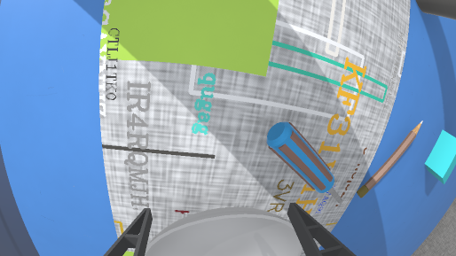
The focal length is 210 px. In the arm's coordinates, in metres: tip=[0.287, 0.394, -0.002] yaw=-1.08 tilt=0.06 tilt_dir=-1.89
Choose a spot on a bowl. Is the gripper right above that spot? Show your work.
Bowl: at (221, 252)
Going straight down, the gripper lands at: (210, 152)
Offset right in the image ≈ 0.013 m
Offset up in the image ≈ -0.126 m
Image right, in the arm's axes = (cos(yaw), sin(yaw)) = (cos(-1.08), sin(-1.08)) = (0.471, -0.882)
Image up, in the arm's axes = (-sin(yaw), cos(yaw)) = (0.882, 0.471)
Move = offset right * image right + offset up * image up = 0.013 * (0.471, -0.882) + (-0.126) * (0.882, 0.471) = (-0.105, -0.071) m
New position = tip + move = (0.287, 0.394) + (-0.105, -0.071) = (0.182, 0.323) m
Distance to move = sqrt((-0.105)^2 + (-0.071)^2) = 0.127 m
Lined up (within 0.02 m)? 0.127 >= 0.02, so no
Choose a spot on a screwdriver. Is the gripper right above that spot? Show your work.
Screwdriver: at (301, 158)
Going straight down, the gripper lands at: (210, 152)
Offset right in the image ≈ 0.062 m
Offset up in the image ≈ 0.004 m
Image right, in the arm's axes = (cos(yaw), sin(yaw)) = (cos(-1.08), sin(-1.08)) = (0.471, -0.882)
Image up, in the arm's axes = (-sin(yaw), cos(yaw)) = (0.882, 0.471)
Move = offset right * image right + offset up * image up = 0.062 * (0.471, -0.882) + 0.004 * (0.882, 0.471) = (0.033, -0.053) m
New position = tip + move = (0.287, 0.394) + (0.033, -0.053) = (0.320, 0.341) m
Distance to move = sqrt(0.033^2 + (-0.053)^2) = 0.062 m
Lined up (within 0.02 m)? 0.062 >= 0.02, so no
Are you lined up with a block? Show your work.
Block: at (431, 156)
Going straight down, the gripper lands at: (210, 152)
Offset right in the image ≈ 0.358 m
Offset up in the image ≈ -0.026 m
Image right, in the arm's axes = (cos(yaw), sin(yaw)) = (cos(-1.08), sin(-1.08)) = (0.471, -0.882)
Image up, in the arm's axes = (-sin(yaw), cos(yaw)) = (0.882, 0.471)
Move = offset right * image right + offset up * image up = 0.358 * (0.471, -0.882) + (-0.026) * (0.882, 0.471) = (0.146, -0.328) m
New position = tip + move = (0.287, 0.394) + (0.146, -0.328) = (0.433, 0.066) m
Distance to move = sqrt(0.146^2 + (-0.328)^2) = 0.359 m
Lined up (within 0.02 m)? 0.359 >= 0.02, so no
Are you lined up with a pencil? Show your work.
Pencil: at (389, 162)
Going straight down, the gripper lands at: (210, 152)
Offset right in the image ≈ 0.207 m
Offset up in the image ≈ -0.021 m
Image right, in the arm's axes = (cos(yaw), sin(yaw)) = (cos(-1.08), sin(-1.08)) = (0.471, -0.882)
Image up, in the arm's axes = (-sin(yaw), cos(yaw)) = (0.882, 0.471)
Move = offset right * image right + offset up * image up = 0.207 * (0.471, -0.882) + (-0.021) * (0.882, 0.471) = (0.079, -0.192) m
New position = tip + move = (0.287, 0.394) + (0.079, -0.192) = (0.366, 0.202) m
Distance to move = sqrt(0.079^2 + (-0.192)^2) = 0.208 m
Lined up (within 0.02 m)? 0.208 >= 0.02, so no
